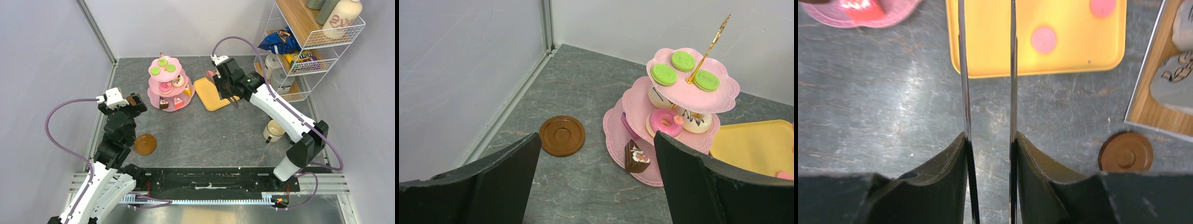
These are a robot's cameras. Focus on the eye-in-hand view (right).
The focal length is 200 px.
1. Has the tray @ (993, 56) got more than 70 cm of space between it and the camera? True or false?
False.
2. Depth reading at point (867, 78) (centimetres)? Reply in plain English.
Its depth is about 34.0 cm.
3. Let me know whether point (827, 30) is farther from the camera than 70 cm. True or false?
False.
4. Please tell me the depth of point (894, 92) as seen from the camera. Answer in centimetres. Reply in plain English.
Maybe 34.7 cm.
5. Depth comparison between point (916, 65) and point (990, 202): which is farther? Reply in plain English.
Probably point (990, 202).
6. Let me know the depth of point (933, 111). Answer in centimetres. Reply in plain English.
That's 35.8 cm.
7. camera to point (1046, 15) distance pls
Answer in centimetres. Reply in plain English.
Roughly 34.6 cm from the viewpoint.
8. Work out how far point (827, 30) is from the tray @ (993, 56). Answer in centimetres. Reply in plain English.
Roughly 27.4 cm.
